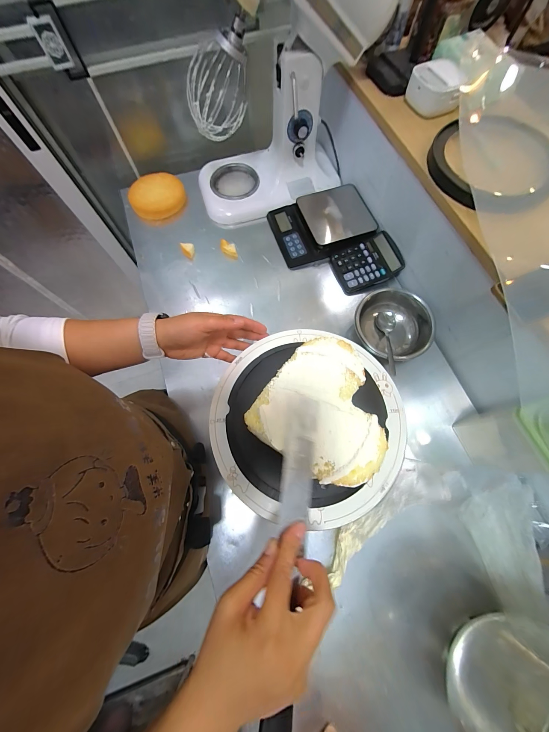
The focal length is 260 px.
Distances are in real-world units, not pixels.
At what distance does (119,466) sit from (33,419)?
70 millimetres

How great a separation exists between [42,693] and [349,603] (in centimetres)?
60.9

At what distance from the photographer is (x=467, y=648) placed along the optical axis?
0.352 metres

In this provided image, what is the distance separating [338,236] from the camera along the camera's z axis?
62.3cm

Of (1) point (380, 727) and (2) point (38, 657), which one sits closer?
(2) point (38, 657)

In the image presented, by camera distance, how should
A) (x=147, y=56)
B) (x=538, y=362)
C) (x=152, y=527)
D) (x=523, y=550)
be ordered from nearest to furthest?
(x=152, y=527) < (x=538, y=362) < (x=523, y=550) < (x=147, y=56)

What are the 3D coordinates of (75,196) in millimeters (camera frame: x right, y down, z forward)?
(-609, -519, 783)

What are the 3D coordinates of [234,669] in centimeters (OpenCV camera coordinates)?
(-3.0, 22.2, 18.7)

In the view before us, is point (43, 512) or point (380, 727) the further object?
point (380, 727)

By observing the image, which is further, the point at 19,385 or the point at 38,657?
the point at 19,385

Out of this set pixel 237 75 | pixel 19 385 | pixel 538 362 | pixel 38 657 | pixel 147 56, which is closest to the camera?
pixel 38 657

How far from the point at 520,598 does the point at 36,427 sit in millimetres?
696

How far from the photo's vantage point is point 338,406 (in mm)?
300

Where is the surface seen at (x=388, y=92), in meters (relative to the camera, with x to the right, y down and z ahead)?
(0.236, -0.569, 0.530)

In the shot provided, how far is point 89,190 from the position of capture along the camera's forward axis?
0.793m

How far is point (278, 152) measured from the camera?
2.188 ft

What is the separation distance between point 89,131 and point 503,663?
5.913 ft

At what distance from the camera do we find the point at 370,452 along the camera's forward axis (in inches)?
11.29

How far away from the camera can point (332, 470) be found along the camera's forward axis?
0.918ft

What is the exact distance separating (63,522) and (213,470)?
14.12 inches

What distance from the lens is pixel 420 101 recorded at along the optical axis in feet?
1.660

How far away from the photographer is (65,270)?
3.593 feet

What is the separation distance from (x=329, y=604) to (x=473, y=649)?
328 mm
